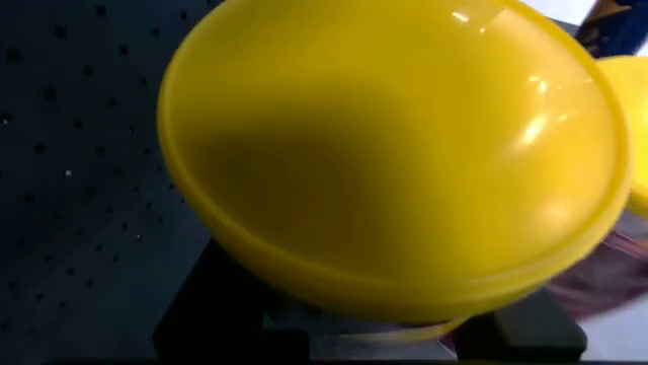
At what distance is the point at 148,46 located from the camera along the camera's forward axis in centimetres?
23.0

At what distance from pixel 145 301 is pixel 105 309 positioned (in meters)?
0.031

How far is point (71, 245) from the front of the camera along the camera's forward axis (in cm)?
24.6

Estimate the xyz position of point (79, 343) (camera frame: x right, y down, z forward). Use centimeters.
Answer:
(-19.7, 12.1, 25.8)

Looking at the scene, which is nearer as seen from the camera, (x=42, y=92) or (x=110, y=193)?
(x=42, y=92)

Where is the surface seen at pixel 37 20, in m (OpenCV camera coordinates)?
(-0.159, -0.093, 0.178)

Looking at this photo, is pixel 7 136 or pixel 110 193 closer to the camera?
pixel 7 136

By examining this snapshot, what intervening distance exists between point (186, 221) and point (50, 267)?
0.355ft

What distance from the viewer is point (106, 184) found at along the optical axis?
0.249m

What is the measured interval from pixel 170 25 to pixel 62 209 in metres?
0.152

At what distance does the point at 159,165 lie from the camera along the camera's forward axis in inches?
11.01

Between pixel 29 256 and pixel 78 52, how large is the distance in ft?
0.470

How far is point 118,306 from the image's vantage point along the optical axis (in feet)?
0.907

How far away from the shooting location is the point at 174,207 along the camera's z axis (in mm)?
311

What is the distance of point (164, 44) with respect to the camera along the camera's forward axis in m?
0.238

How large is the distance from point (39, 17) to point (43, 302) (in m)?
0.199

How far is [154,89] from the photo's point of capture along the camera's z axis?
0.247m

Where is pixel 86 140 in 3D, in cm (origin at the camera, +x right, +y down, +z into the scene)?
(-16.6, -3.4, 22.4)

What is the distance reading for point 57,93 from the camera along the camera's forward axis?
19.9 cm

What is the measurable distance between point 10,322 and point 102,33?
213mm
